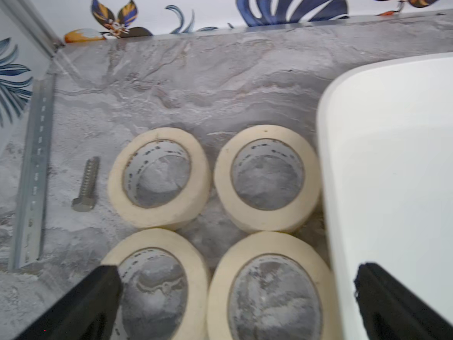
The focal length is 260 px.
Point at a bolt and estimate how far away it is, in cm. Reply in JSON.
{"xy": [85, 183], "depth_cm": 32.7}
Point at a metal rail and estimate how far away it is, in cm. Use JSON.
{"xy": [36, 176], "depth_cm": 35.3}
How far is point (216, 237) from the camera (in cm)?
28.6
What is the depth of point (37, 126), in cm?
40.0
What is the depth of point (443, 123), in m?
0.32
